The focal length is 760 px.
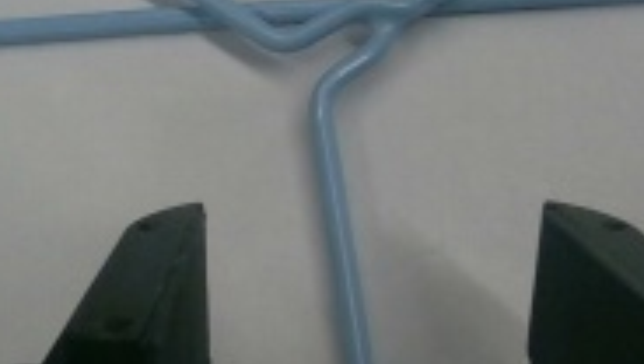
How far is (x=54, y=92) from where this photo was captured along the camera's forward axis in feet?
0.472

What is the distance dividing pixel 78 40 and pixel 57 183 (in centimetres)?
2.8

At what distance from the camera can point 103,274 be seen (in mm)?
80

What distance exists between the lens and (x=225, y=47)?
0.145 metres

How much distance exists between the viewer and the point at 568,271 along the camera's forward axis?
0.089 m

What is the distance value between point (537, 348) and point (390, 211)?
1.73 inches

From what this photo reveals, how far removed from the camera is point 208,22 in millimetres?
146

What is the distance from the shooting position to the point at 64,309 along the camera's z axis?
0.434 ft

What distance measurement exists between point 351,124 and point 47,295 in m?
0.063

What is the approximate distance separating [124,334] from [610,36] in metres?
0.109

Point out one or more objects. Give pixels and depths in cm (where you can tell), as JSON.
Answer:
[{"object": "light-blue wire hanger", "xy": [334, 246]}, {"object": "white desk", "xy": [1, 162], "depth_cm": 14.0}]

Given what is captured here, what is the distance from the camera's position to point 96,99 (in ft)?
0.469

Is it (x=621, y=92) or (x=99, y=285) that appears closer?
(x=99, y=285)

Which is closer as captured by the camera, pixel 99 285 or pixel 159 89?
pixel 99 285

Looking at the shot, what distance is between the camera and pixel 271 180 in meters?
0.137

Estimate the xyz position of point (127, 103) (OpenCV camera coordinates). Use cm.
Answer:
(-3.6, -1.5, 14.3)

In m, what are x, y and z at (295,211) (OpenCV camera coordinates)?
(-0.005, 0.005, 0.135)

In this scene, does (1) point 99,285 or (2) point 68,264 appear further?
(2) point 68,264
